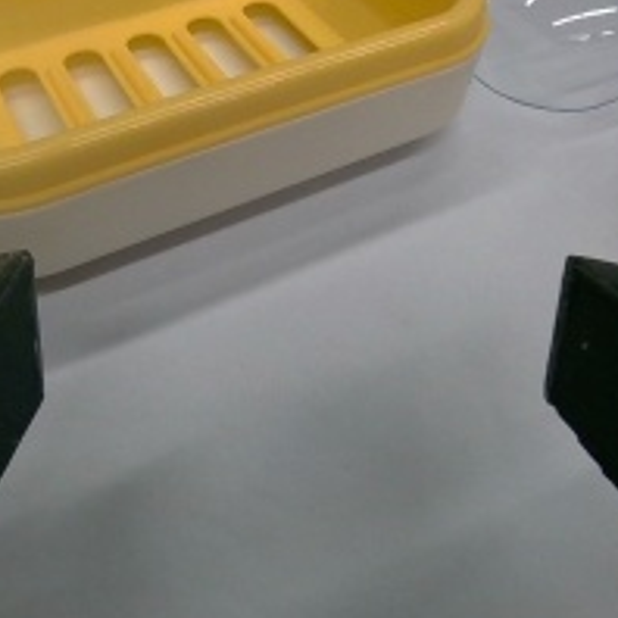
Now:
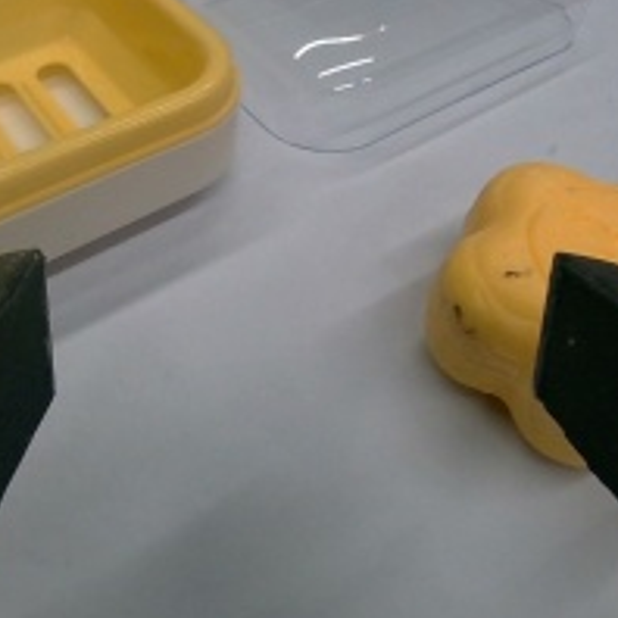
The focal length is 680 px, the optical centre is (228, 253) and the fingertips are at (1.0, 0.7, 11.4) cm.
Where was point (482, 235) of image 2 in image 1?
out of view
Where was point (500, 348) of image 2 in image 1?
out of view
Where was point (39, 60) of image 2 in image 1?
out of view
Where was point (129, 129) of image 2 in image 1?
[355, 60]
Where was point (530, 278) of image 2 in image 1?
out of view
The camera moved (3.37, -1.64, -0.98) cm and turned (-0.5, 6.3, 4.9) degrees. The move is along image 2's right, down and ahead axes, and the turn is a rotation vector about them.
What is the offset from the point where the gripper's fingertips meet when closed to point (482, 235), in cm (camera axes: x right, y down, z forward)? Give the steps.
Match in image 1: out of view, so can't triangulate
Depth ≈ 13.5 cm
Right of the camera = (x − centre x) × depth ÷ focal length = (482 − 228) × 13.5 ÷ 680 = 5.0 cm
Down from the camera = (y − centre y) × depth ÷ focal length = (235 − 253) × 13.5 ÷ 680 = -0.4 cm
Offset = (right, down, depth) − fingertips = (5.0, -0.4, 13.5) − (1.0, 0.7, 11.4) = (4.0, -1.1, 2.1) cm
If I closed now, would that point be between the fingertips? no
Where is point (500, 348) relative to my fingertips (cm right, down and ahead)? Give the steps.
Match in image 1: out of view, so can't triangulate
Depth ≈ 12.6 cm
Right of the camera = (x − centre x) × depth ÷ focal length = (500 − 228) × 12.6 ÷ 680 = 5.0 cm
Down from the camera = (y − centre y) × depth ÷ focal length = (348 − 253) × 12.6 ÷ 680 = 1.8 cm
Offset = (right, down, depth) − fingertips = (5.0, 1.8, 12.6) − (1.0, 0.7, 11.4) = (4.0, 1.1, 1.2) cm
If I closed now, would that point be between the fingertips? maybe
